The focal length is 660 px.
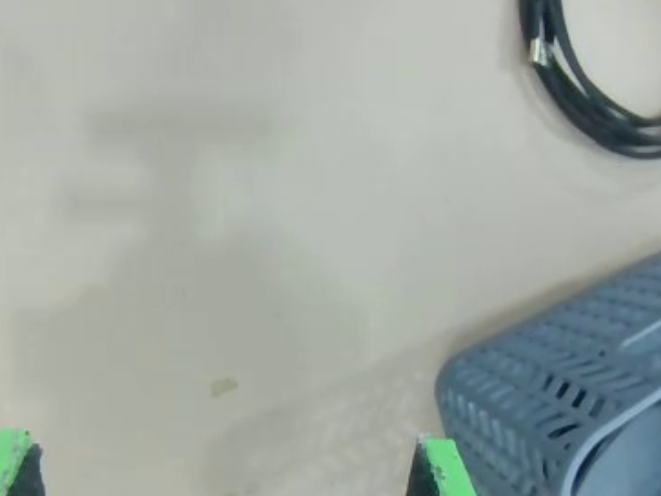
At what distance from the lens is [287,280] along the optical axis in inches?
11.84

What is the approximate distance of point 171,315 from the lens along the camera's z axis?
0.288m

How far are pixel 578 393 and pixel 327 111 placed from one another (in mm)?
163

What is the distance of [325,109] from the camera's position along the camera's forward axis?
0.297 m

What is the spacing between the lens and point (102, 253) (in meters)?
0.276

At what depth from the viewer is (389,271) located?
1.031 feet

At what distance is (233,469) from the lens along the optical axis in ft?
0.996

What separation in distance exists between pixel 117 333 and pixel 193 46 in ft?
0.432

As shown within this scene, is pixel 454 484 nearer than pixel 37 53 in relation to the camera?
Yes

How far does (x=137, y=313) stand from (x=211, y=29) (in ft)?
0.427

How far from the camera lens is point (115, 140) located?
272 millimetres

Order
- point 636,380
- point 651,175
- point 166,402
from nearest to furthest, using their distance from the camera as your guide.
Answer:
point 636,380
point 166,402
point 651,175

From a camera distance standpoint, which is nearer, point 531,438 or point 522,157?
point 531,438

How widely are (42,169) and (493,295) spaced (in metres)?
0.225

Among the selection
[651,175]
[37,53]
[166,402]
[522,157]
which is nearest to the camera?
[37,53]

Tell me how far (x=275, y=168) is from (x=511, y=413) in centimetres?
14.7

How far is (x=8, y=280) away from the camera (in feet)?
0.870

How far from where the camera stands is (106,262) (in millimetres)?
277

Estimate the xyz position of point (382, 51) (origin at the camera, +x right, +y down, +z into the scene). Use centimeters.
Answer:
(2.5, -9.2, 30.2)

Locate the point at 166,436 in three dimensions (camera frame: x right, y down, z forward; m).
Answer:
(-0.076, 0.088, 0.293)

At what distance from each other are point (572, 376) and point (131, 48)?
23.2 cm

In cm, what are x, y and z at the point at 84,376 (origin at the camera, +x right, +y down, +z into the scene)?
(-11.0, 5.8, 27.9)
